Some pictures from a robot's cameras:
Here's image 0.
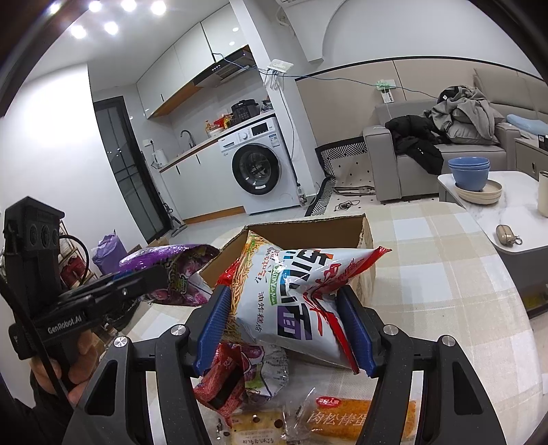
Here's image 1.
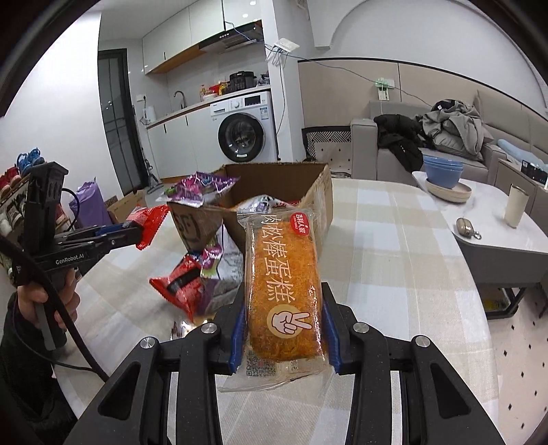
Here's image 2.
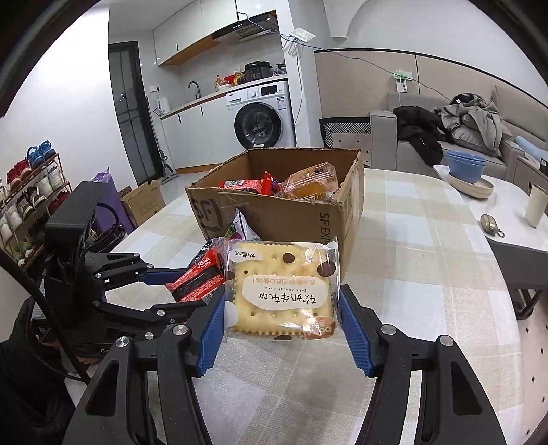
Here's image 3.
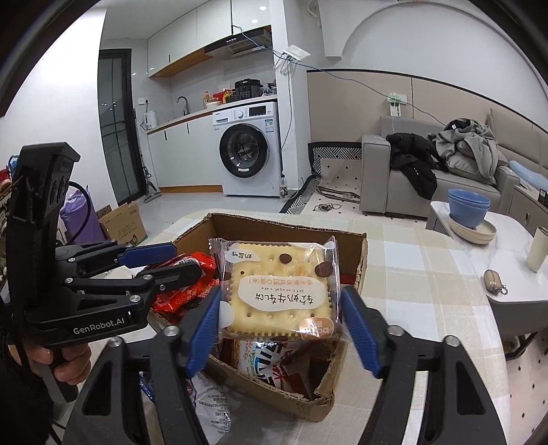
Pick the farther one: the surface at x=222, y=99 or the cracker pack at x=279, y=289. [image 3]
surface at x=222, y=99
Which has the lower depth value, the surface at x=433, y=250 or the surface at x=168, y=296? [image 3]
surface at x=168, y=296
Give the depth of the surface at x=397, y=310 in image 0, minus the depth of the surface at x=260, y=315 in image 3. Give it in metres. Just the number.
0.15
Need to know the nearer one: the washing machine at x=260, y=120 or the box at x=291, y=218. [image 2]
box
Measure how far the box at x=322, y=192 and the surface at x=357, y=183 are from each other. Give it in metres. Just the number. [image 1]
0.31
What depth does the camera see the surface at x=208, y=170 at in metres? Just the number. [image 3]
2.23
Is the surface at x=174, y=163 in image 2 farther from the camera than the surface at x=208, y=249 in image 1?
yes
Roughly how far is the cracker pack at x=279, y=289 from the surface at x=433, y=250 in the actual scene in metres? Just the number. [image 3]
0.40
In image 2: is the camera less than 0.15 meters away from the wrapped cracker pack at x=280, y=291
yes
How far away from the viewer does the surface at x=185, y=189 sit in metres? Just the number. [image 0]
2.61
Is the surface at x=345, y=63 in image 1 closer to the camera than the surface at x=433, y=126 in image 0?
no
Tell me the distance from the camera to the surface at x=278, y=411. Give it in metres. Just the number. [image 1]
0.14
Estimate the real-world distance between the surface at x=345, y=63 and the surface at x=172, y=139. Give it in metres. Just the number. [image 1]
2.32
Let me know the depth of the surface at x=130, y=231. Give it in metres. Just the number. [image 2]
1.42
